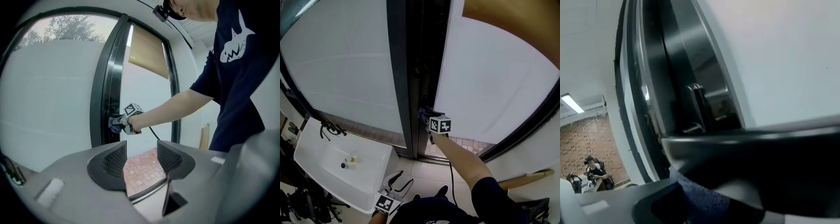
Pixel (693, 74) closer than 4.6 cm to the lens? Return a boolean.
False
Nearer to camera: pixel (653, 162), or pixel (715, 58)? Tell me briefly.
Between pixel (653, 162) and pixel (715, 58), the lens is nearest to pixel (715, 58).
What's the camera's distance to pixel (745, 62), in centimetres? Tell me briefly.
The range from the camera to pixel (745, 62) is 7.7 cm.
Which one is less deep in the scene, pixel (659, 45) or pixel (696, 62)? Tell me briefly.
Out of pixel (659, 45) and pixel (696, 62), closest to the camera is pixel (696, 62).
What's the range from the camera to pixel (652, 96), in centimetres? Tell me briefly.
Pixel (652, 96) has a depth from the camera of 12.1 cm.
